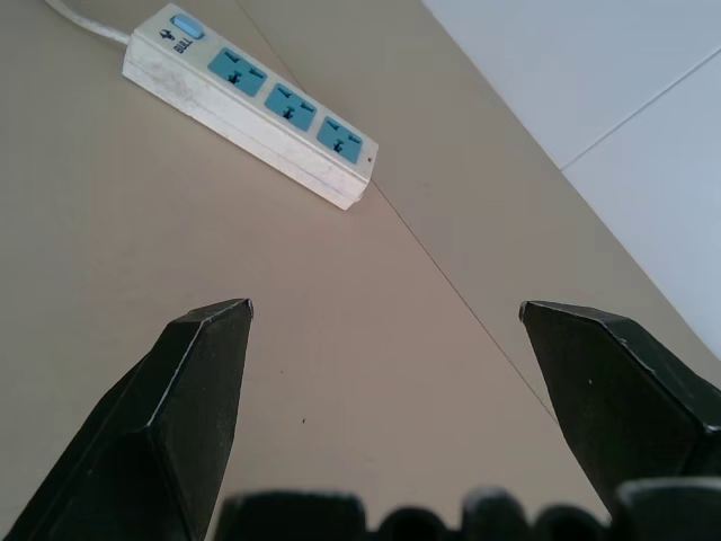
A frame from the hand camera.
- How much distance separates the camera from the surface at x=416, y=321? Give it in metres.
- around 0.357 m
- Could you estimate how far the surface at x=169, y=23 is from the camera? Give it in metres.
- around 0.289 m
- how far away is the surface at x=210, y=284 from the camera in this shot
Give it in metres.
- around 0.265 m
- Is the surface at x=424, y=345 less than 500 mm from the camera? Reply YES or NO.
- YES
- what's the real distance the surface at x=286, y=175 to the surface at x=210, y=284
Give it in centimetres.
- around 12.6 cm
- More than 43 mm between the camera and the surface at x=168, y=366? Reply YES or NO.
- YES
